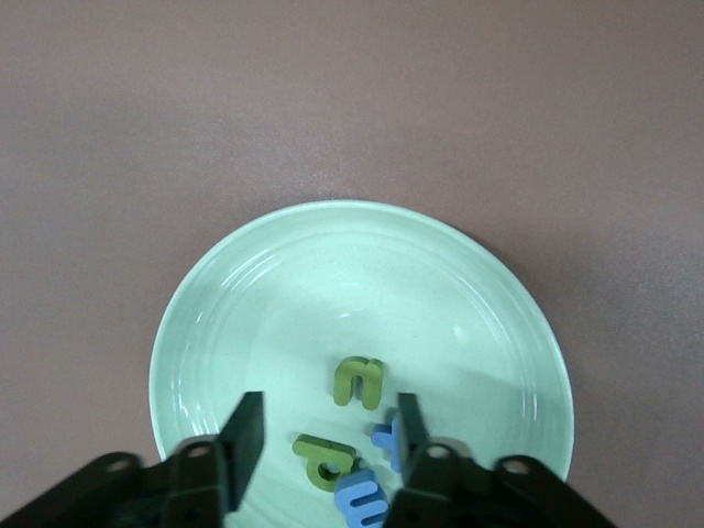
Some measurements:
(1) Find the difference in distance from the camera, the surface at <477, 398> versus the surface at <455, 238>. Answer in inches.
Solution: 1.1
(2) What distance separates the green plate @ <220, 319> from the camera in inches?
Solution: 8.6
(3) Out of the surface at <51, 331> and the surface at <509, 175>, which one is the farther away?
Solution: surface at <51, 331>
(4) Give an estimate of the distance between the surface at <448, 138> and the green plate @ <220, 319>. Answer in inches.
Solution: 5.7
(5) So how far away from us is the surface at <448, 138> in this picture in inches?
Solution: 7.9
